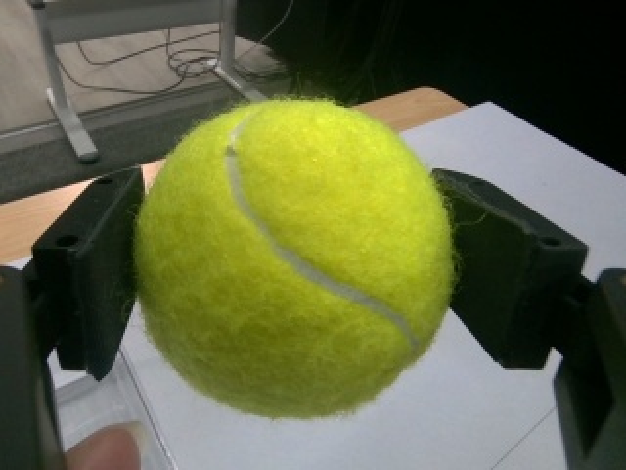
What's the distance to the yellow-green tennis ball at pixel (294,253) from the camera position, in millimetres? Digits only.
74

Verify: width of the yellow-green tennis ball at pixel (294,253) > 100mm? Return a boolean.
false

